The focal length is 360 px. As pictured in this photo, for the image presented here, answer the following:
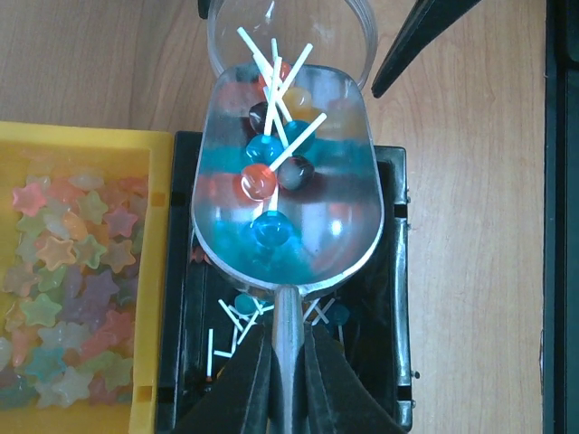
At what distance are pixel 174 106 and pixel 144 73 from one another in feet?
0.109

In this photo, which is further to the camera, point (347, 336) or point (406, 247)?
point (347, 336)

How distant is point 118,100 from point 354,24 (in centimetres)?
18.9

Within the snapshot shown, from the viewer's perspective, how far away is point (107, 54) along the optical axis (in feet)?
0.843

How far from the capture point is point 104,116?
25.1 centimetres

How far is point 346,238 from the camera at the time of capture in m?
0.109

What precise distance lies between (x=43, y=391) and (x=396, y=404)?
20.2 cm

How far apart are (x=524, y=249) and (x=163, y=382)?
270 mm

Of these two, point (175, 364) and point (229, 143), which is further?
point (175, 364)

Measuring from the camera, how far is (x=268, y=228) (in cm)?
11.4

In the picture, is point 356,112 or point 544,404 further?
point 544,404

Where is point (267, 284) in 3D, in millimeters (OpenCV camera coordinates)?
(-5, 18, 97)

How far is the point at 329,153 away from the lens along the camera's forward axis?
130mm

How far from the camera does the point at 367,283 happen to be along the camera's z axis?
20.9 cm

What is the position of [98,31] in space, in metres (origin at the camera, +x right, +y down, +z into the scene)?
(-0.139, -0.139, 0.258)

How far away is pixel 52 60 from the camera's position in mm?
252

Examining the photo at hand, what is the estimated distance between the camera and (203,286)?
0.766ft
